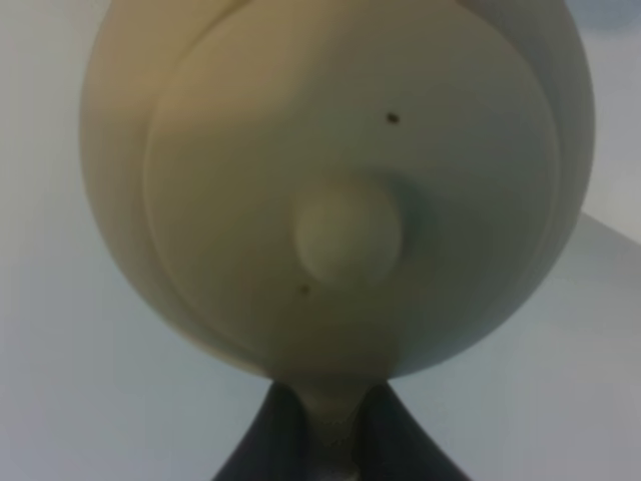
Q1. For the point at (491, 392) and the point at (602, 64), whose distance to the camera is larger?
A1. point at (491, 392)

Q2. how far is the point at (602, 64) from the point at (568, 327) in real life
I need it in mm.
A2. 166

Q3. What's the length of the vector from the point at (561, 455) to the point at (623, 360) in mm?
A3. 65

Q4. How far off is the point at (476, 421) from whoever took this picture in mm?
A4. 352

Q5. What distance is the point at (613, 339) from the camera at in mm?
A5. 347

